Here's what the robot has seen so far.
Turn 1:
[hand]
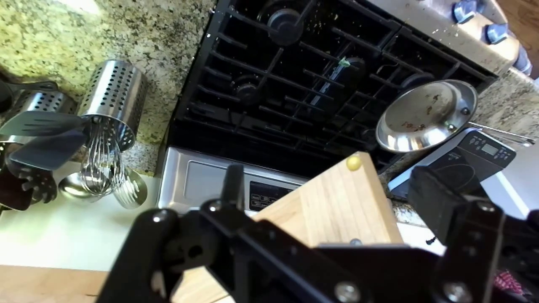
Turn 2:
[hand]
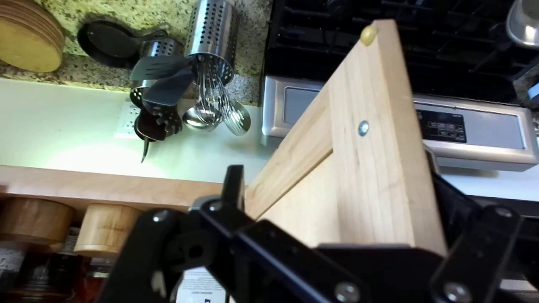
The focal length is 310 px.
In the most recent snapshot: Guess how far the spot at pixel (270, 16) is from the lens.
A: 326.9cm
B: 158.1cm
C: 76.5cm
C
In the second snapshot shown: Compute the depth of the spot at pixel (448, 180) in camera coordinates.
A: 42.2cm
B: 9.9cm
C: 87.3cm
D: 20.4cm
C
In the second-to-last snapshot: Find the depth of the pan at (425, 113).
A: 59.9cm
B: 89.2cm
B
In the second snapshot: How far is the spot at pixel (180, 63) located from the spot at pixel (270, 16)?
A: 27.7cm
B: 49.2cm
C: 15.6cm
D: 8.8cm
A
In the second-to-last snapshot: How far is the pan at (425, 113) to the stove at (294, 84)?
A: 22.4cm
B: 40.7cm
B
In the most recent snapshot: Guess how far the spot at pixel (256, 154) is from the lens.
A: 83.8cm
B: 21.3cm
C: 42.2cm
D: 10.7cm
A
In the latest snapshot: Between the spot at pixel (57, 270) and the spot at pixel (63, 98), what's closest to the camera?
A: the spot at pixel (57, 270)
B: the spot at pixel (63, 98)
A
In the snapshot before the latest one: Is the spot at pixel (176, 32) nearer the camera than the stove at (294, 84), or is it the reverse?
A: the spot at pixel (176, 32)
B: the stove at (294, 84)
A
